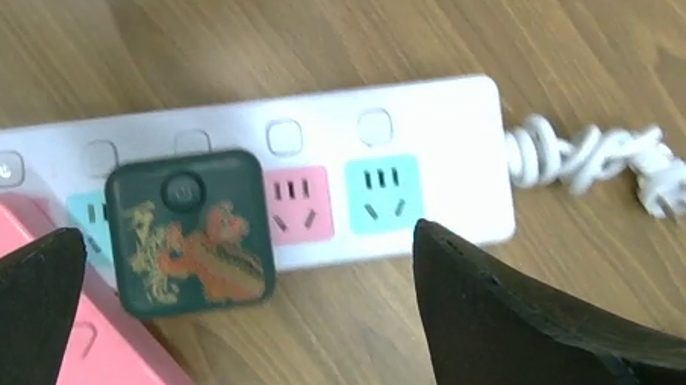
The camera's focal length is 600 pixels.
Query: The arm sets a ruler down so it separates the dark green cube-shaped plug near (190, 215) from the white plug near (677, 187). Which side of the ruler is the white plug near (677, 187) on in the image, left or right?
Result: Right.
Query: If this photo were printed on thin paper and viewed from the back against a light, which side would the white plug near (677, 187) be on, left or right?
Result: Left.
